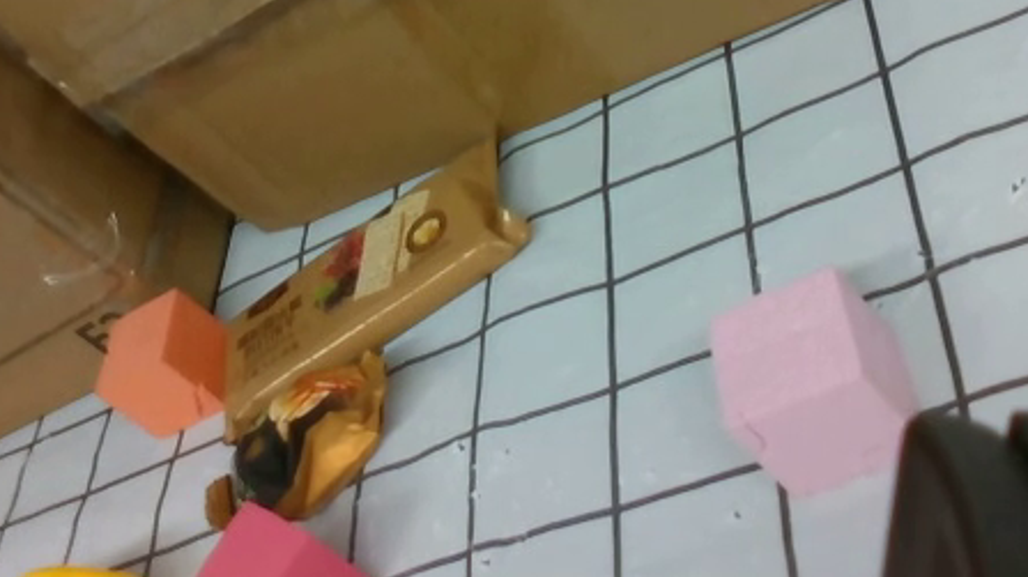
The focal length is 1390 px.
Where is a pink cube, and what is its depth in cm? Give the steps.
Pixel: (812, 378)
Opposite edges: (780, 287), (846, 484)
Size in the image = √((846 − 780)² + (484 − 287)²) = 208 px
Actual size ≈ 5.1 cm
Depth = focal length × actual size ÷ size in the image = 1390 × 5.1 ÷ 208 = 34.1 cm
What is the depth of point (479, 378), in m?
0.450
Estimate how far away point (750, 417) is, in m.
0.334
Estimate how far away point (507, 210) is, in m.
0.474
